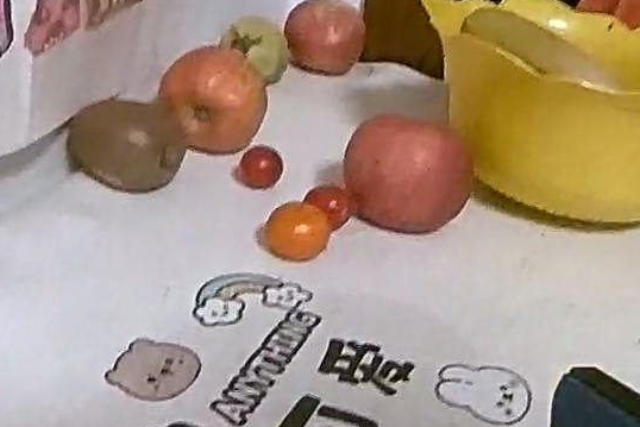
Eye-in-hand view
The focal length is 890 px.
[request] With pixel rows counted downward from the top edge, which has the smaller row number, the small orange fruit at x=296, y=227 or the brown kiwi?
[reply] The brown kiwi
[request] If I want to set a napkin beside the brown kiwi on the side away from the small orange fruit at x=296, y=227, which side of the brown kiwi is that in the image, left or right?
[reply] Left
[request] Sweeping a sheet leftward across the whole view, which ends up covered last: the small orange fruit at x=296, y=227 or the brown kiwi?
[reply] The brown kiwi
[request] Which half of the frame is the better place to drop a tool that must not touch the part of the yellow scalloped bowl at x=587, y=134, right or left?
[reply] Left
